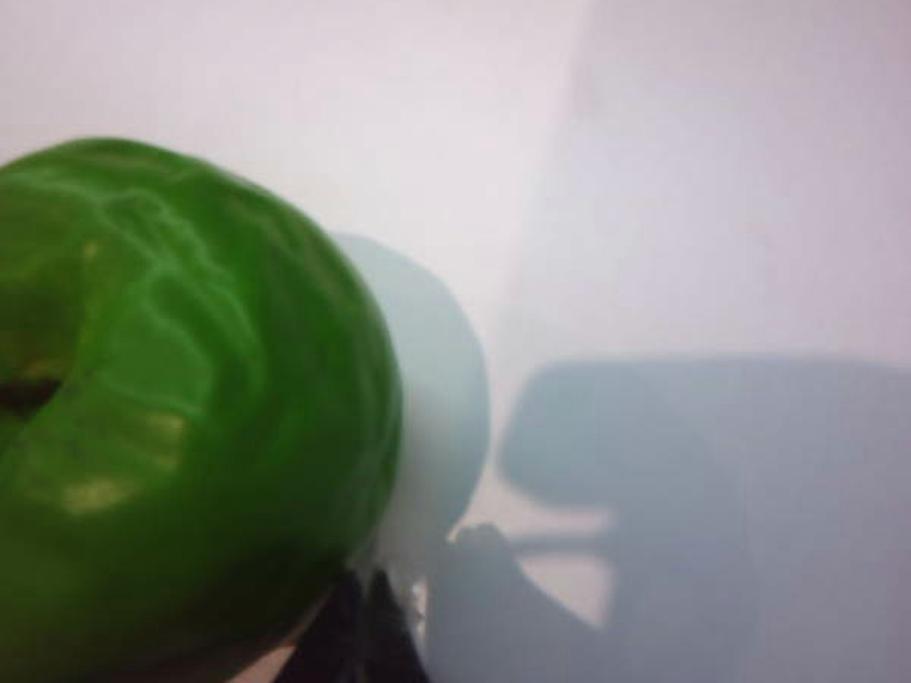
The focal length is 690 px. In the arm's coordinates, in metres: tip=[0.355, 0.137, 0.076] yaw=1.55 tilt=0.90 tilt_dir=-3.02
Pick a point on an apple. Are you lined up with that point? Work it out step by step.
Apple: pixel (170, 402)
Going straight down, the gripper lands at: (422, 578)
Offset right in the image ≈ -0.015 m
Offset up in the image ≈ 0.020 m
Image right, in the arm's axes = (cos(yaw), sin(yaw)) = (cos(1.55), sin(1.55)) = (0.021, 1.000)
Image up, in the arm's axes = (-sin(yaw), cos(yaw)) = (-1.000, 0.021)
Move = offset right × image right + offset up × image up = -0.015 × (0.021, 1.000) + 0.020 × (-1.000, 0.021) = (-0.020, -0.015) m
Goal = tip + move = (0.355, 0.137) + (-0.020, -0.015) = (0.335, 0.122) m
Length of the move = √((-0.020)² + (-0.015)²) = 0.025 m
Lined up (within 0.02 m)? 0.025 ≥ 0.02, so no
